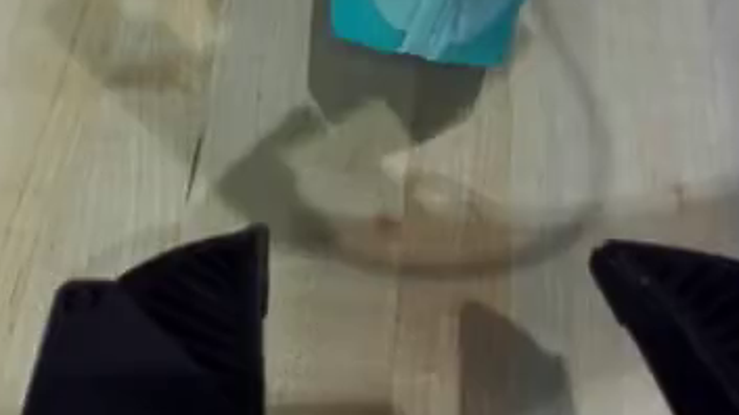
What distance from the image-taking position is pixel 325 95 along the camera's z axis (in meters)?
0.34

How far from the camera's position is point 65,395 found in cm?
11.9

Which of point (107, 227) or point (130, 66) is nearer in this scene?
point (107, 227)

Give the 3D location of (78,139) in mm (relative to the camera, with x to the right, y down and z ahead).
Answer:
(-124, -29, 312)

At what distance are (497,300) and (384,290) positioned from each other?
0.152ft

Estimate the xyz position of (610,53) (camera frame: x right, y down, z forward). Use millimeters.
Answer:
(111, -72, 376)

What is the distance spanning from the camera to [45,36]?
1.073ft

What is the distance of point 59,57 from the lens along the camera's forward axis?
32.5 centimetres

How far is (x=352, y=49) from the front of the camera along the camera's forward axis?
35.2cm

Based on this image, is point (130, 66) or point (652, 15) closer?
point (130, 66)

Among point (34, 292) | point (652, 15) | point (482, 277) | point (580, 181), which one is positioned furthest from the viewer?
point (652, 15)

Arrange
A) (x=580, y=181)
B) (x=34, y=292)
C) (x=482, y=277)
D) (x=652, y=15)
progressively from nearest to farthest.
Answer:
(x=34, y=292) < (x=482, y=277) < (x=580, y=181) < (x=652, y=15)

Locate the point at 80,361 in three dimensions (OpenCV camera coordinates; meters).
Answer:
(-0.050, 0.027, 0.126)

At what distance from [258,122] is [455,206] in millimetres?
92

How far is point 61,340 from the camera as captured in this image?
13.0 centimetres

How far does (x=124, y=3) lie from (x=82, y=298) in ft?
0.78

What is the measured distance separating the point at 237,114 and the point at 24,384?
14.2cm

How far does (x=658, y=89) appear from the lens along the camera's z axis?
1.226 ft

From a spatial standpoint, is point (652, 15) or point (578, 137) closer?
point (578, 137)

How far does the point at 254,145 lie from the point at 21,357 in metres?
0.13

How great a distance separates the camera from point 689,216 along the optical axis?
0.35 metres

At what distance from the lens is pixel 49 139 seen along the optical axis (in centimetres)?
31.0

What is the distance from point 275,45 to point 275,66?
0.037ft
